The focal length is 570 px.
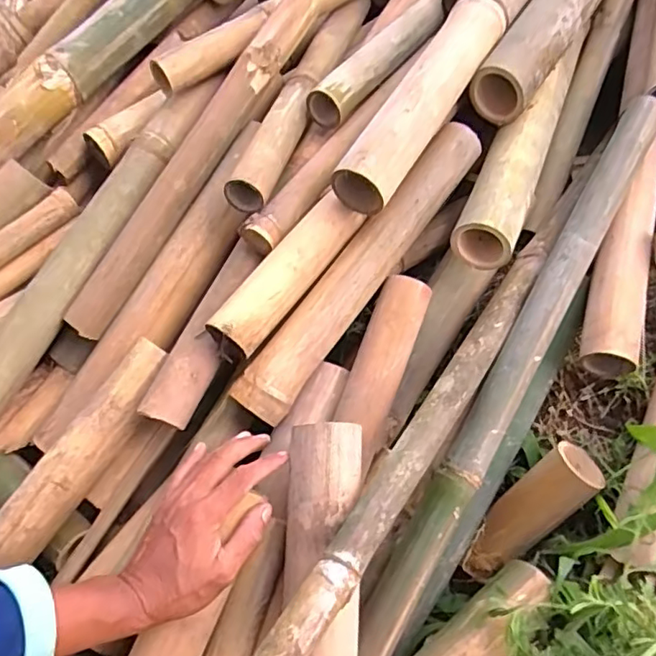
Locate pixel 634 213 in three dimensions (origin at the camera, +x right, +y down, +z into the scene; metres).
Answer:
(0.347, -0.129, 0.643)

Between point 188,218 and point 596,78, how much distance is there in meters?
0.615

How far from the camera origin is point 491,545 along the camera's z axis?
606 millimetres

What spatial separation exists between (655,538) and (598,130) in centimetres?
58.7

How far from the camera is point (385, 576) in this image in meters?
0.554

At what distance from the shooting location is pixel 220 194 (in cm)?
70.8

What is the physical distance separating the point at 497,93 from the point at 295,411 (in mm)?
441

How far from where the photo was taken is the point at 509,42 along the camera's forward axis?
0.694 metres

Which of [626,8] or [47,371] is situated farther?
[626,8]

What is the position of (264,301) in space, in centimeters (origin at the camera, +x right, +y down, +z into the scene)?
(-6.5, -2.7, 59.2)

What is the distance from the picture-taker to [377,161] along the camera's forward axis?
56.6 cm

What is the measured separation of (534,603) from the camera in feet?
1.772

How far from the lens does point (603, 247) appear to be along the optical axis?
650mm

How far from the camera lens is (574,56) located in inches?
31.17

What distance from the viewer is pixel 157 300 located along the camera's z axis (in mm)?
698

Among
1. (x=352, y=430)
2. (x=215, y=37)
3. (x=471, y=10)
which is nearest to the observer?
(x=352, y=430)

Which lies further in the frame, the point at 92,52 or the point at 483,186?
the point at 92,52

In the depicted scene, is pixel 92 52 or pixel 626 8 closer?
pixel 92 52

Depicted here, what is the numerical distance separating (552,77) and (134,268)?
56.9 cm

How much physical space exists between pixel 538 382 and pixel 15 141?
28.98 inches

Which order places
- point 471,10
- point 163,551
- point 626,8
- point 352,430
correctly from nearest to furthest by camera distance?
1. point 163,551
2. point 352,430
3. point 471,10
4. point 626,8

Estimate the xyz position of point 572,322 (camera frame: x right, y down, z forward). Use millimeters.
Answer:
(279, -6, 647)

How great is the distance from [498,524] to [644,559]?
142mm
